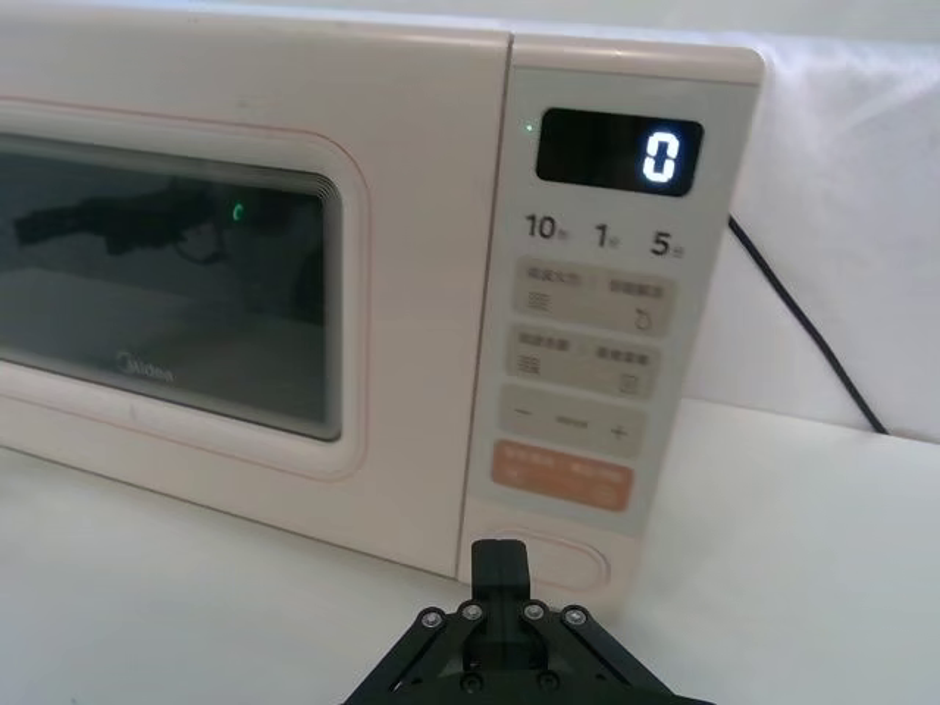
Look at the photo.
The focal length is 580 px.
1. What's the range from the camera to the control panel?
about 278 millimeters
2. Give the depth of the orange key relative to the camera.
about 261 millimeters
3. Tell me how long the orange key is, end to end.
about 62 millimeters
